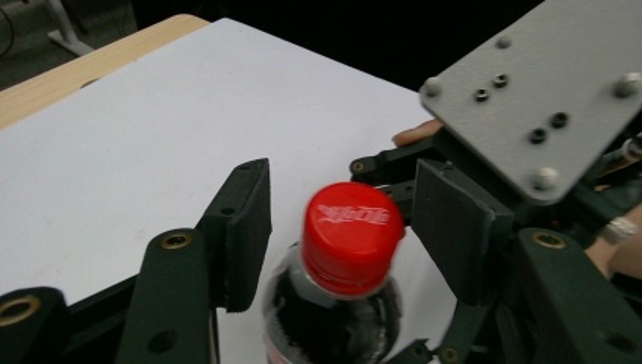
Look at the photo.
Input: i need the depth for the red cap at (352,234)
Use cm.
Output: 10.6 cm
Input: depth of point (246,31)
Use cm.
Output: 54.4 cm
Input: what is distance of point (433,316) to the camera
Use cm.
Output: 29.0 cm
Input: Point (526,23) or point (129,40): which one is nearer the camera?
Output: point (526,23)
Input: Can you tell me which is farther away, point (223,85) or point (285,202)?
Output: point (223,85)
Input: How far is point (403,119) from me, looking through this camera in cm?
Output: 45.6 cm
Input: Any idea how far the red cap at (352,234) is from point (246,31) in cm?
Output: 53.0 cm
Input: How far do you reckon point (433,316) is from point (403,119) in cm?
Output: 26.5 cm
